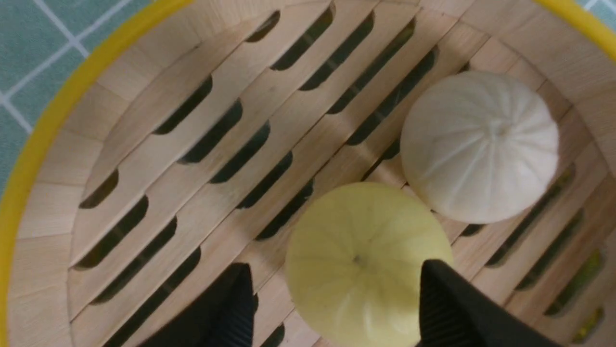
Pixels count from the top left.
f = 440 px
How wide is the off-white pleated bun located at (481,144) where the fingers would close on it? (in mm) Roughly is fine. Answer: 51
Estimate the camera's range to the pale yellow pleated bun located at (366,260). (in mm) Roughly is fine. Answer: 133
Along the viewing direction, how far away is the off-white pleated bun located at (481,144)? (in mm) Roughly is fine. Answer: 137
